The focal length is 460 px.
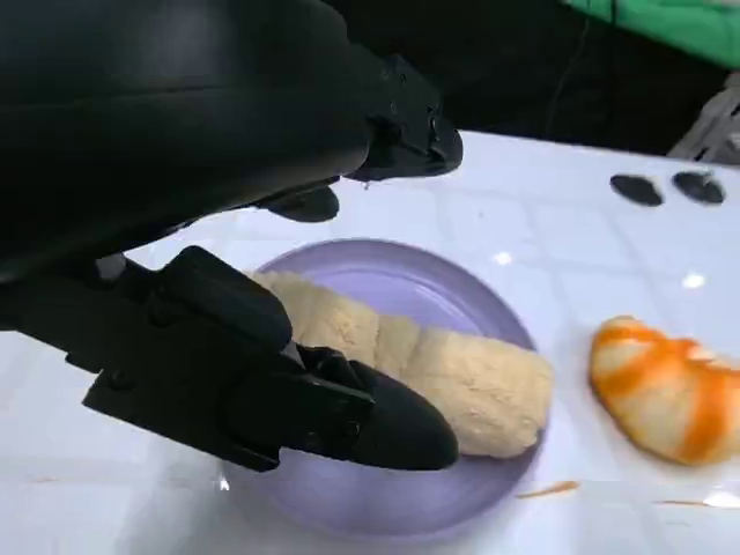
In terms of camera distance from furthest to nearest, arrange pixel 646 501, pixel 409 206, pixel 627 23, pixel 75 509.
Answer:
pixel 627 23 > pixel 409 206 > pixel 646 501 > pixel 75 509

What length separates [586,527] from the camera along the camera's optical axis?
0.839ft

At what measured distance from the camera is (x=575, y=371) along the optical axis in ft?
1.085

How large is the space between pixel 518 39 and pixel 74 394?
752mm

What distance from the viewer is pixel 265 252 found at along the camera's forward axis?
350 mm

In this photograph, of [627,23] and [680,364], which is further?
[627,23]

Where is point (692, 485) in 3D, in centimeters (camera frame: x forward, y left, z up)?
(28.6, -20.0, -13.1)

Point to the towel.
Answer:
(463,376)

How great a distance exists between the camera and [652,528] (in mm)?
262

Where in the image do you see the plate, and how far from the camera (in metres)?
(382,278), 0.350 metres

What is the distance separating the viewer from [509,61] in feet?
2.409

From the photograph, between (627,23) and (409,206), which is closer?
(409,206)

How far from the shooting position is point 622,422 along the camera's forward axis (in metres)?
0.298

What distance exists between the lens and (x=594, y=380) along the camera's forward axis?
319 mm

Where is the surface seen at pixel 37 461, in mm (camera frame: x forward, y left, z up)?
(226, 170, -92)

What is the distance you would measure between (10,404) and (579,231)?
0.465 metres

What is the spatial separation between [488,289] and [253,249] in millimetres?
180

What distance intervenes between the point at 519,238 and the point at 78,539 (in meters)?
0.383

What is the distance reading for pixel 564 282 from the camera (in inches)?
15.53
